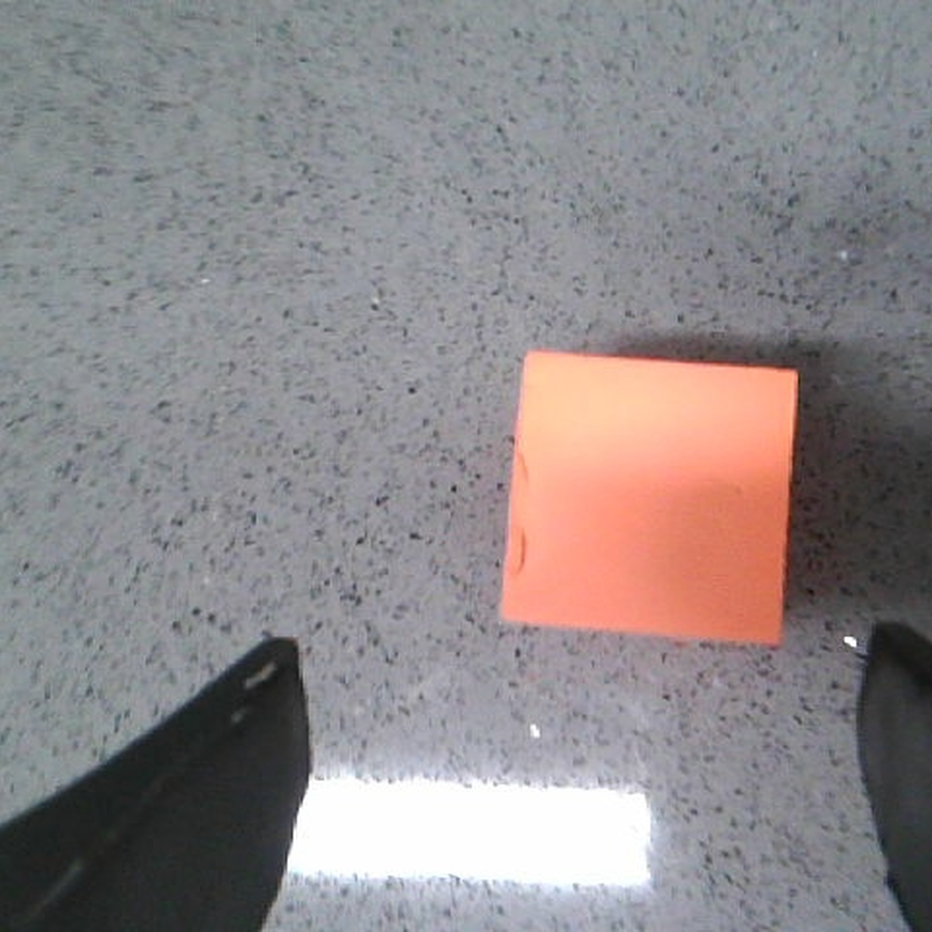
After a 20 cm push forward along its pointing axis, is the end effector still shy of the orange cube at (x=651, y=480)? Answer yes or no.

no

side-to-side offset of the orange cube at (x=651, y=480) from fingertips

Close to 11 mm to the right.

